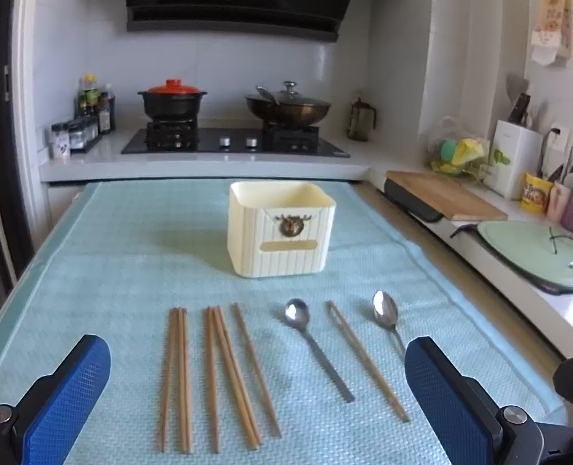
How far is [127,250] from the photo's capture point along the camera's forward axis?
61.0 cm

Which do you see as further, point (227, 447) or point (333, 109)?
point (333, 109)

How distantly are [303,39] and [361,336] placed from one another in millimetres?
1376

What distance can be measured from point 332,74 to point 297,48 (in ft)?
0.678

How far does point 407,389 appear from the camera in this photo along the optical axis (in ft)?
1.283

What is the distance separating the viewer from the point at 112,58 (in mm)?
1234

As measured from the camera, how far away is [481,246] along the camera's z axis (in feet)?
2.112

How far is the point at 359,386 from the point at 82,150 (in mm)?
1048

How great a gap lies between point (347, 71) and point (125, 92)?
100.8 centimetres

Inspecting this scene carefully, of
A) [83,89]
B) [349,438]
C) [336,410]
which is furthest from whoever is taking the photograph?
[83,89]

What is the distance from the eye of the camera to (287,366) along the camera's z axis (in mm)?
410

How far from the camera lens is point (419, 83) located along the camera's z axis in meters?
1.151

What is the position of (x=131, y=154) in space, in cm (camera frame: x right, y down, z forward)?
(-47.0, -24.3, 98.9)

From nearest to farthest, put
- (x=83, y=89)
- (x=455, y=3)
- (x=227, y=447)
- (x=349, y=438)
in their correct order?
(x=227, y=447)
(x=349, y=438)
(x=455, y=3)
(x=83, y=89)

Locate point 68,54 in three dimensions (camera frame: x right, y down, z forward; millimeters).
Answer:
(-776, -661, 986)

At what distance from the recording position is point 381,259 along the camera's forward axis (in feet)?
2.262

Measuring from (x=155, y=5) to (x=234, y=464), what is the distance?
4.691ft

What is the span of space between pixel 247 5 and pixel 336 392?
4.433 ft

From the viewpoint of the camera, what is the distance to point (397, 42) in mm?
1244

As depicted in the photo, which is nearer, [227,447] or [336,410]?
[227,447]

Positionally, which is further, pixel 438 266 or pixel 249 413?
pixel 438 266

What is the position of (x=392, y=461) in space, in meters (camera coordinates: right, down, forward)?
(0.114, 0.233, 0.296)

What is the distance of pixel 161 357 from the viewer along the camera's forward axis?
15.67 inches
